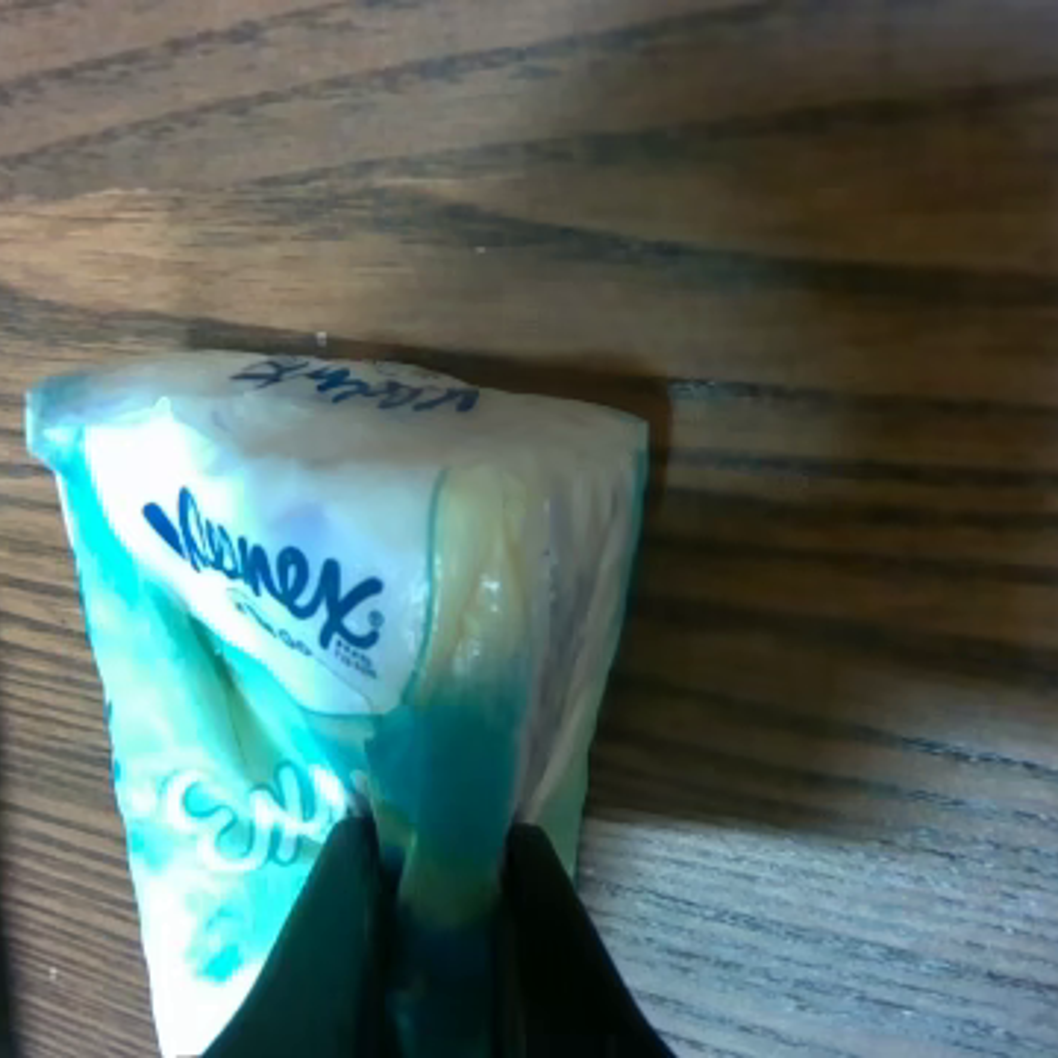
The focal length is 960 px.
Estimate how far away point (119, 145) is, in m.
0.097
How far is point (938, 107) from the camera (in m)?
0.070
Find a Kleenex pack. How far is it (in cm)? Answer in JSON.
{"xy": [351, 524], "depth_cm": 6.6}
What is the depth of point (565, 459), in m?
0.073
